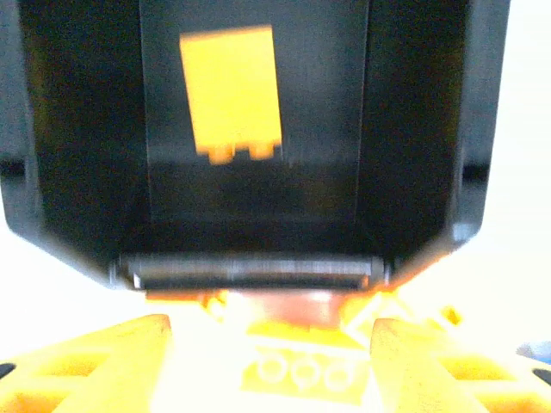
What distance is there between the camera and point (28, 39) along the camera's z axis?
0.254 ft

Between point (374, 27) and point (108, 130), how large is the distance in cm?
11.5

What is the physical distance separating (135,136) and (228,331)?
107 millimetres

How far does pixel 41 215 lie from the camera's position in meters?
0.085

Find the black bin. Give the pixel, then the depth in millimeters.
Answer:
[77,129], 99 millimeters

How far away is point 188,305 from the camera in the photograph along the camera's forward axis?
0.142 m

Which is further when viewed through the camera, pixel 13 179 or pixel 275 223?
pixel 275 223

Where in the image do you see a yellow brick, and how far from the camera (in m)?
[231, 90], 0.123 m

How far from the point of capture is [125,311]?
174mm

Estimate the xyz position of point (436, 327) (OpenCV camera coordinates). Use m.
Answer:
(0.078, 0.055, 0.158)

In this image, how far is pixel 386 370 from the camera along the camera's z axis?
8.2 centimetres

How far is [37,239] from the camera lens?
87 mm

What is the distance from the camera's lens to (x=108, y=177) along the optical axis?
11.9 centimetres

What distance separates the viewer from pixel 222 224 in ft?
0.527

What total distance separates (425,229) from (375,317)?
69mm

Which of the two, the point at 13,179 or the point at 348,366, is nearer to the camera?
the point at 13,179

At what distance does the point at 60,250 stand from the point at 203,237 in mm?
58

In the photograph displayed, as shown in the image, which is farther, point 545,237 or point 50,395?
point 545,237

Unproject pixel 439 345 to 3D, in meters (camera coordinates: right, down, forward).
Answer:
(0.037, 0.030, 0.073)
